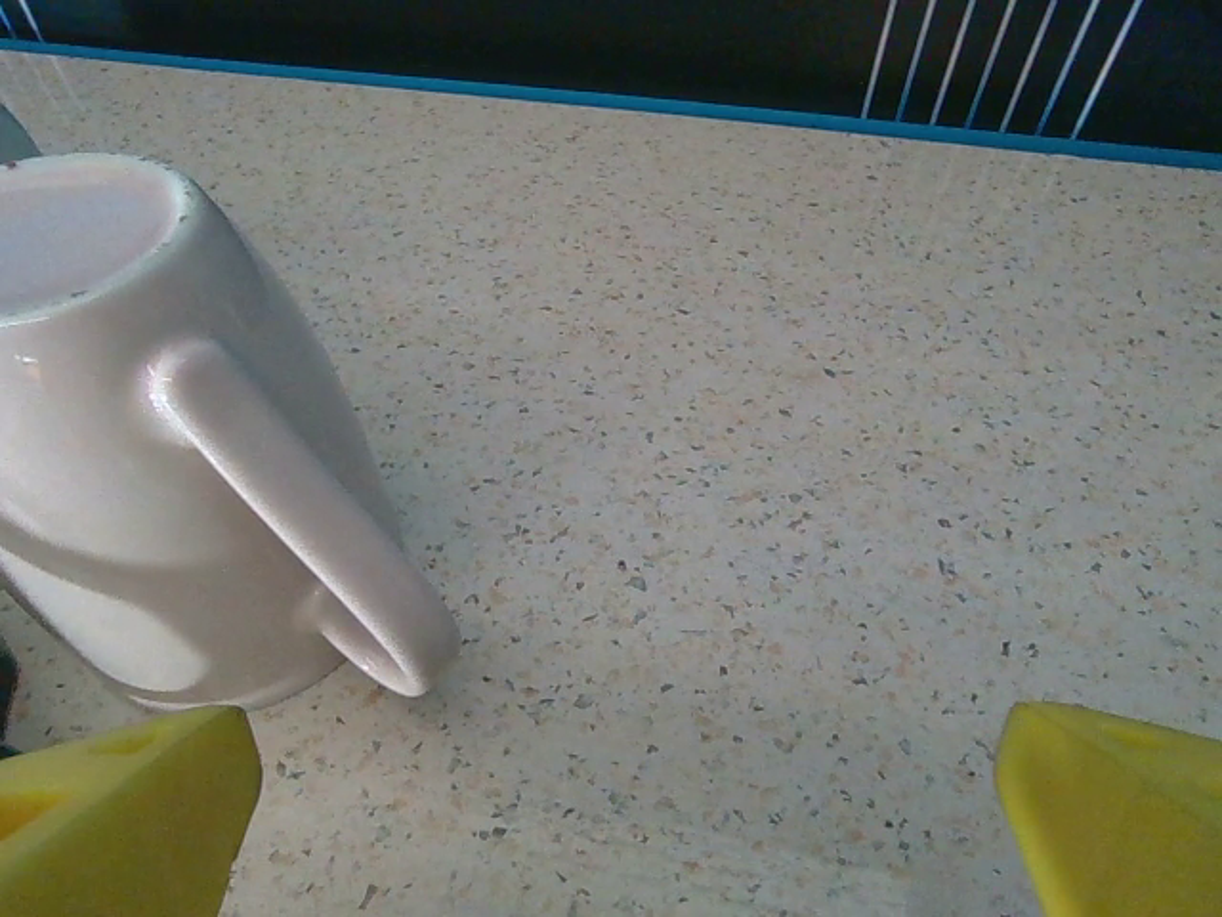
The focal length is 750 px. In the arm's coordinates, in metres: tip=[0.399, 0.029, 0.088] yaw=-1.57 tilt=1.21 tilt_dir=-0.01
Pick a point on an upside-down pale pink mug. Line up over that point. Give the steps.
Upside-down pale pink mug: pixel (172, 440)
Going straight down, the gripper lands at: (610, 898)
Error right in the image ≈ -0.074 m
Error up in the image ≈ 0.047 m
Image right, in the arm's axes = (cos(yaw), sin(yaw)) = (cos(-1.57), sin(-1.57)) = (0.001, -1.000)
Image up, in the arm's axes = (-sin(yaw), cos(yaw)) = (1.000, 0.001)
Move = error right × image right + error up × image up = -0.074 × (0.001, -1.000) + 0.047 × (1.000, 0.001) = (0.047, 0.074) m
New position = tip + move = (0.399, 0.029) + (0.047, 0.074) = (0.446, 0.103) m
Distance to move = √(0.047² + 0.074²) = 0.088 m
Lined up before the move (within 0.02 m)? 0.088 ≥ 0.02, so no
